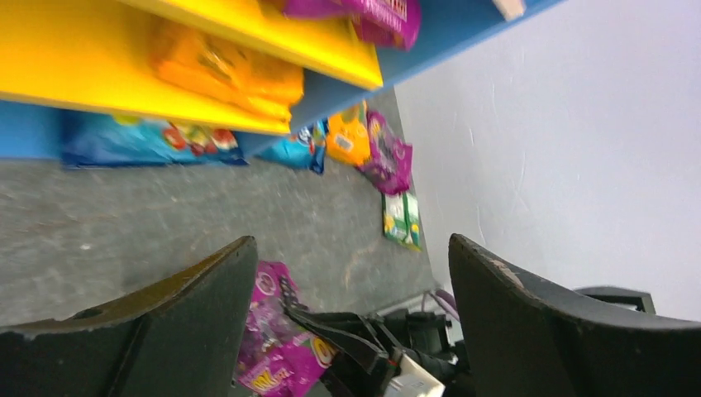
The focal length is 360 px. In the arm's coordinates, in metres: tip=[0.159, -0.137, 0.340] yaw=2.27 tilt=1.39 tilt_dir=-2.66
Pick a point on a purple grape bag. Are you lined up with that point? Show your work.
Purple grape bag: pixel (285, 357)
Where the gripper would land if it went straight down: (92, 306)
Offset right in the picture: about 0.110 m
Offset up in the picture: about -0.047 m
Picture right, in the arm's axes = (cos(yaw), sin(yaw)) = (cos(2.27), sin(2.27)) = (-0.644, 0.765)
Picture up, in the arm's axes = (-sin(yaw), cos(yaw)) = (-0.765, -0.644)
Move = offset right * picture right + offset up * picture up = 0.110 * (-0.644, 0.765) + (-0.047) * (-0.765, -0.644) = (-0.035, 0.114) m
Target = tip + move = (0.159, -0.137) + (-0.035, 0.114) = (0.124, -0.023) m
Distance to move = sqrt((-0.035)^2 + 0.114^2) = 0.119 m
Lined up (within 0.02 m)? 0.119 >= 0.02, so no
